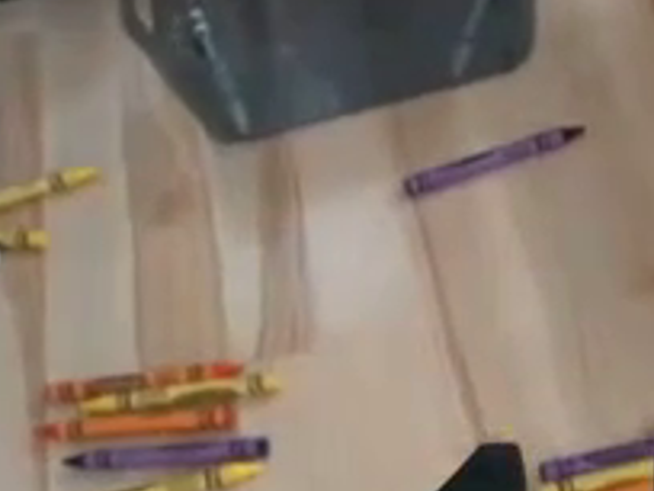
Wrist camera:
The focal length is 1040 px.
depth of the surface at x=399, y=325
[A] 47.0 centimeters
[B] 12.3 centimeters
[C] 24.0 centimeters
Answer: A
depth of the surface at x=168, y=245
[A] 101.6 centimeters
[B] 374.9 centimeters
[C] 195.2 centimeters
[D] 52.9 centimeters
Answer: D
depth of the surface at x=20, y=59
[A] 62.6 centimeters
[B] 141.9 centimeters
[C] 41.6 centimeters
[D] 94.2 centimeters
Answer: A
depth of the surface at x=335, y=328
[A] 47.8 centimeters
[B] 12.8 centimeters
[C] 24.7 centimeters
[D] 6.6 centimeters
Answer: A
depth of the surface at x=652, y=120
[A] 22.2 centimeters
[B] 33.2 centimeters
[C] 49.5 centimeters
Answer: C
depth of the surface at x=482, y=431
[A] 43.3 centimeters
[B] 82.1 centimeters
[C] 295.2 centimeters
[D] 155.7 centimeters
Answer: A
